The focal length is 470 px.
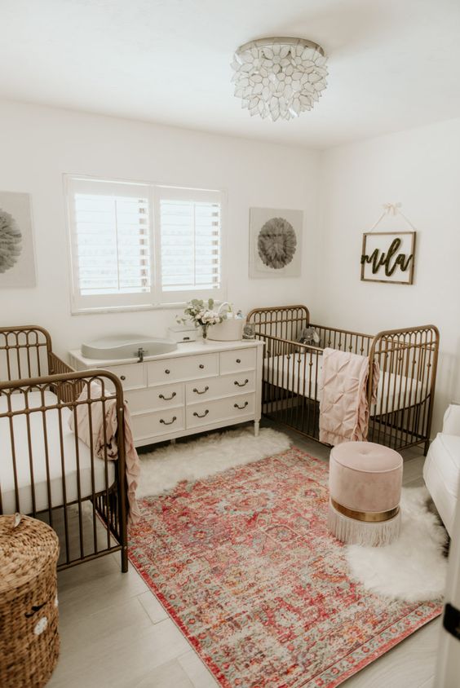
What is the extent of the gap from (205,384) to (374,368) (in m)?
1.23

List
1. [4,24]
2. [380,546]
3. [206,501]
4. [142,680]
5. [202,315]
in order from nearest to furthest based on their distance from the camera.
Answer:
[142,680], [4,24], [380,546], [206,501], [202,315]

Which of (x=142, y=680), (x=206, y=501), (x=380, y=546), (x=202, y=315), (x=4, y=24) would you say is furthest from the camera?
(x=202, y=315)

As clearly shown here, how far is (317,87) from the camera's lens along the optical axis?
225 cm

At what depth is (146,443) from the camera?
3293 mm

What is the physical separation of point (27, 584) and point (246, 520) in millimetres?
1367

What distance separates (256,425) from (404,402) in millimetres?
1159

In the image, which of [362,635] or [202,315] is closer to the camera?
[362,635]

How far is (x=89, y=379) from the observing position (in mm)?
2080

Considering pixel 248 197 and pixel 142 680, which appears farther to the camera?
pixel 248 197

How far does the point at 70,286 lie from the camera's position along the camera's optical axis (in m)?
3.33

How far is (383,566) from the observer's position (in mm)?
2219

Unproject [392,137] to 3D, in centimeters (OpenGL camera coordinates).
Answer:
(129, 164, -371)

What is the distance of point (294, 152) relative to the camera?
425cm

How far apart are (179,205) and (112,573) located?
266 cm

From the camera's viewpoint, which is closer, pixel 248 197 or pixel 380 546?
pixel 380 546

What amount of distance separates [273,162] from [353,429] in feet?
8.08

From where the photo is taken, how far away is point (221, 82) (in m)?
2.61

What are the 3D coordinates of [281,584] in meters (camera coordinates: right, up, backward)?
(0.23, -1.09, -2.11)

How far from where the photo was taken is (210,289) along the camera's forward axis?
157 inches

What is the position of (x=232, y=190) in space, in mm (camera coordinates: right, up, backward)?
(24, 1300, -3959)

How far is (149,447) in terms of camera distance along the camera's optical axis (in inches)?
139

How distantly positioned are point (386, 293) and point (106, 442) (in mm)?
2778
